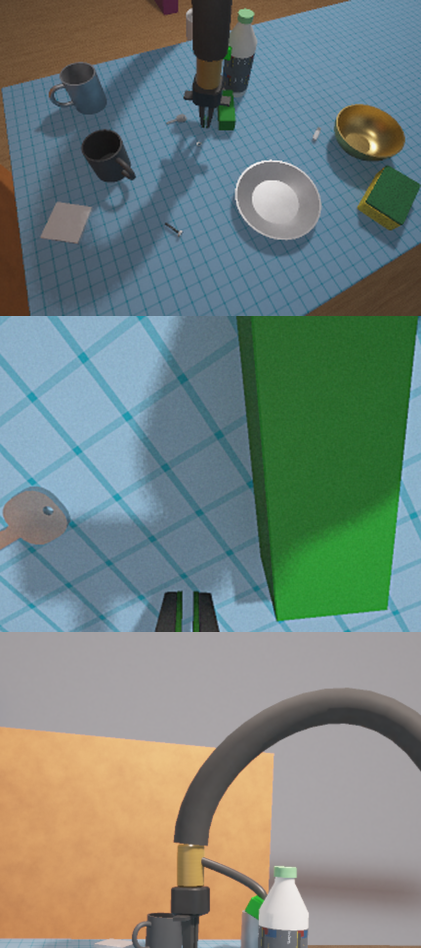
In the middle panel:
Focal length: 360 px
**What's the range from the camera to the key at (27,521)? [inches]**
5.2 in, roughly.

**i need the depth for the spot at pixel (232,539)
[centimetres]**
It's about 14.3 cm away.

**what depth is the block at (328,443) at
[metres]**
About 0.090 m from the camera.

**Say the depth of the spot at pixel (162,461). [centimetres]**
Roughly 12.8 cm.

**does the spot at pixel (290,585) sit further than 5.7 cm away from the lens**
yes

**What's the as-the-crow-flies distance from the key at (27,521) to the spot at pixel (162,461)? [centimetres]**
They're about 5.8 cm apart.

